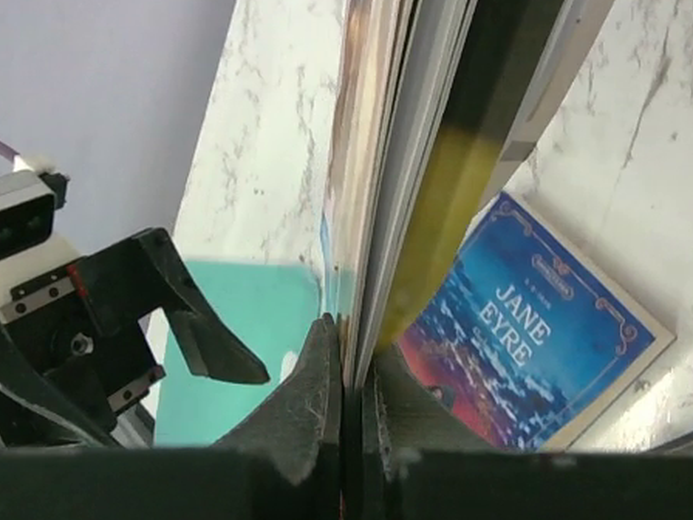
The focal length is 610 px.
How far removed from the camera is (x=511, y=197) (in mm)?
412

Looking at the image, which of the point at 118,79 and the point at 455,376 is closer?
the point at 455,376

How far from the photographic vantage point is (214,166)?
778 millimetres

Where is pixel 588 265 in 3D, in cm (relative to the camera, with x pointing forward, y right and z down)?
(36.6, 14.8, 0.3)

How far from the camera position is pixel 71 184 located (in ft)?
2.59

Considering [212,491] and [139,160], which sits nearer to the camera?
[212,491]

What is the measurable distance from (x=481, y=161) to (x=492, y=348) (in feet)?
1.07

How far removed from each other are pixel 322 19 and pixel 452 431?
634mm

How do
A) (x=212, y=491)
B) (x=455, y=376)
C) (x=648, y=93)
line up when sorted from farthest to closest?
(x=455, y=376) > (x=648, y=93) > (x=212, y=491)

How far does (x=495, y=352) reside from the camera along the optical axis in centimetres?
40.3

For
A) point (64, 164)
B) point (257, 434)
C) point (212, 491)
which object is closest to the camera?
point (212, 491)

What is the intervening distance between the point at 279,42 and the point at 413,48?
0.67 metres

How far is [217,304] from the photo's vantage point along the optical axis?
2.373 ft

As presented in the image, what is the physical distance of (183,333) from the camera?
0.39 metres

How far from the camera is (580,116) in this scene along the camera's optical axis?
0.41 meters

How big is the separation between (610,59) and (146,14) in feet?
2.00

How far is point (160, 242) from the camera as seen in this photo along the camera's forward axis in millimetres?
385

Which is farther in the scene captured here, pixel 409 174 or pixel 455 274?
pixel 455 274

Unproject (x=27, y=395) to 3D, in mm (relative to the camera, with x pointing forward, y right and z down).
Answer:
(302, -157, 67)

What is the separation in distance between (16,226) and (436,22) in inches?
12.25

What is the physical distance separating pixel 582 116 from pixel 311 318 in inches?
12.08

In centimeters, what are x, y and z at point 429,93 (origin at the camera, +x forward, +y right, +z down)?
(8.8, 1.2, -2.4)

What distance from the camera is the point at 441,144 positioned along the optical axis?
0.09 meters
